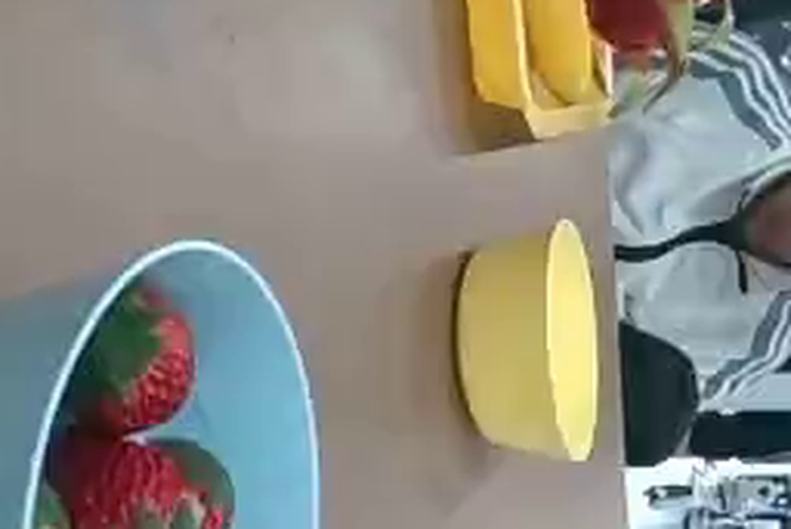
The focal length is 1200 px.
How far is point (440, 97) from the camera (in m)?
0.57
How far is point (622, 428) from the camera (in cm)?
96.8
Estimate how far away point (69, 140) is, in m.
0.29
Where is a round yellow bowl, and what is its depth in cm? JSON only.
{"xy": [526, 344], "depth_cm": 53.6}
